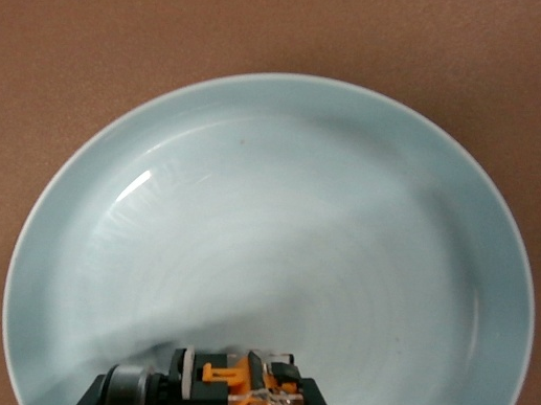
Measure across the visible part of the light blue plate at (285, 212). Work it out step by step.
True size ≈ 17.1 cm
Opposite edges: (21, 235), (530, 280)
Size in the image = √((530 - 21)² + (280 - 235)²) = 511 px
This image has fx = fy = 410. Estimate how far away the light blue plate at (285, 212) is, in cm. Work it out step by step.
Depth = focal length × true size / size in the image = 410 × 17.1 / 511 = 13.7 cm
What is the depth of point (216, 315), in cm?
15.8
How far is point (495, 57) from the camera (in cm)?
13.8
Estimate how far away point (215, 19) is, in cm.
13.6
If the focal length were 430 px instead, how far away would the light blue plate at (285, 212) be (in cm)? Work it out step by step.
Depth = focal length × true size / size in the image = 430 × 17.1 / 511 = 14.4 cm
